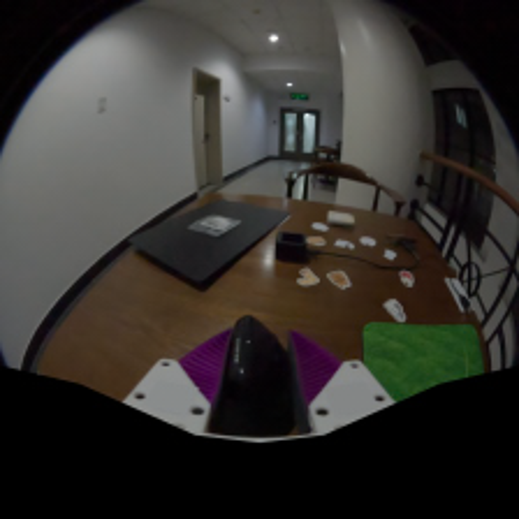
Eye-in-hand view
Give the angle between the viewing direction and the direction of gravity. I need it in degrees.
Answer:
55 deg
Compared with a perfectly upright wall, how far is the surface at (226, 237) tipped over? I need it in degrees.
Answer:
87 deg
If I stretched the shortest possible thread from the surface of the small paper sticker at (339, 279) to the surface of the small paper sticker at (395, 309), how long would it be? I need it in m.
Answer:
0.059 m
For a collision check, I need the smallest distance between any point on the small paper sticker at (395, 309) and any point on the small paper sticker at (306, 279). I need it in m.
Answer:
0.105 m
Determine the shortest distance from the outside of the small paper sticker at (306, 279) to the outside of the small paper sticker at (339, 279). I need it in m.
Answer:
0.020 m
